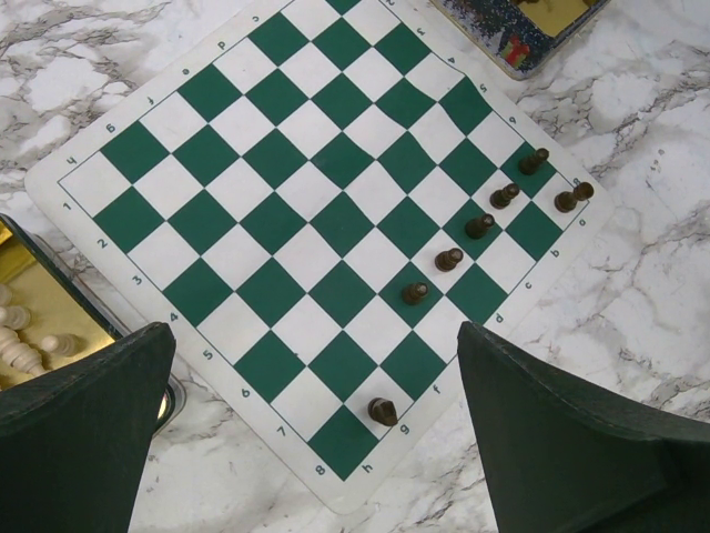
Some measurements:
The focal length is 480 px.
The range from the camera to the dark brown pawn near column 566, row 200 is 38.4 cm.
The camera is separated from the board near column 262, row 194 by 36.4 cm.
In the photo, the dark brown pawn near column 566, row 200 is found to the right of the gripper.
The sideways correction needed to align the end effector with the board is 4.8 cm to the left.
